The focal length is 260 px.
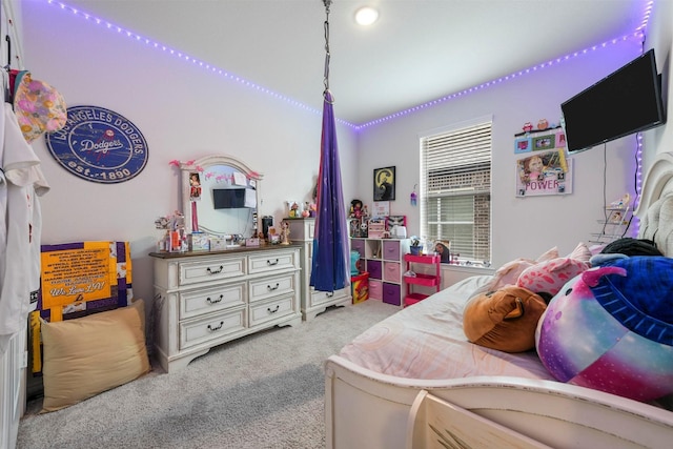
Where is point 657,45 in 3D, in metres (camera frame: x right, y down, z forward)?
(2.11, -1.18, 1.72)

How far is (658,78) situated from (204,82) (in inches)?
134

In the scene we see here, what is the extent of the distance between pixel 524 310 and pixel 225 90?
3.10 metres

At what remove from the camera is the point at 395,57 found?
2.46 metres

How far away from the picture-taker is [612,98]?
68.0 inches

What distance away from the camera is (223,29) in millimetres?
2127

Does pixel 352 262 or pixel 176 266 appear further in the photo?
pixel 352 262

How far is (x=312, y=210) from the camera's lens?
3312mm

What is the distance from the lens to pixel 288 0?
1832 millimetres

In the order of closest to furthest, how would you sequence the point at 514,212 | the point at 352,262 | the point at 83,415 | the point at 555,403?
the point at 555,403 < the point at 83,415 < the point at 514,212 < the point at 352,262

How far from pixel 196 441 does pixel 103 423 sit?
0.59 meters

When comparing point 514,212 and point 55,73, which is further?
point 514,212

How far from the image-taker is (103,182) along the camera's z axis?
207cm

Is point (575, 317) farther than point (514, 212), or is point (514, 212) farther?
point (514, 212)

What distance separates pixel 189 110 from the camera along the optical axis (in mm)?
2523

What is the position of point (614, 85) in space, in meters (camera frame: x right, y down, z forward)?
(1.79, -0.89, 1.69)

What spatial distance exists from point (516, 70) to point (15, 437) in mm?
4605

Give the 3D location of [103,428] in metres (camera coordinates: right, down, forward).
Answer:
(-1.28, 1.12, 1.45)

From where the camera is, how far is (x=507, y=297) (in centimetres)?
94

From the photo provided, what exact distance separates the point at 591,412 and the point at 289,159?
3257 mm

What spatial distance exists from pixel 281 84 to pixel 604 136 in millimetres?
2901

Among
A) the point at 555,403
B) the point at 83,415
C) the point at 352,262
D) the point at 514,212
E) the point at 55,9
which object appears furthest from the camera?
the point at 352,262

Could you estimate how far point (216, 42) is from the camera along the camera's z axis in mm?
2273
